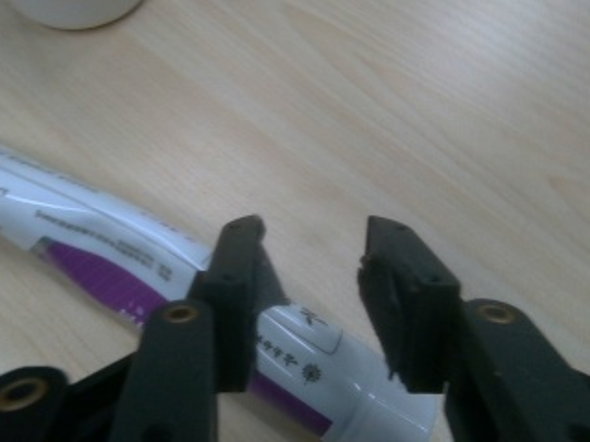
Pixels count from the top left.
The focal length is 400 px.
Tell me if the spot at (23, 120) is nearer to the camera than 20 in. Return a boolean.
true
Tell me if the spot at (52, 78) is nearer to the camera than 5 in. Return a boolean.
false
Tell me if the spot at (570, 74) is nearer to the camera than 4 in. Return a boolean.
false
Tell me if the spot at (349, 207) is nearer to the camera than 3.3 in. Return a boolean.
false
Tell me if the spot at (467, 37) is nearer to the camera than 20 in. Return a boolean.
true
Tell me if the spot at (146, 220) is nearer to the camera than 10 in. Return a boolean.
true
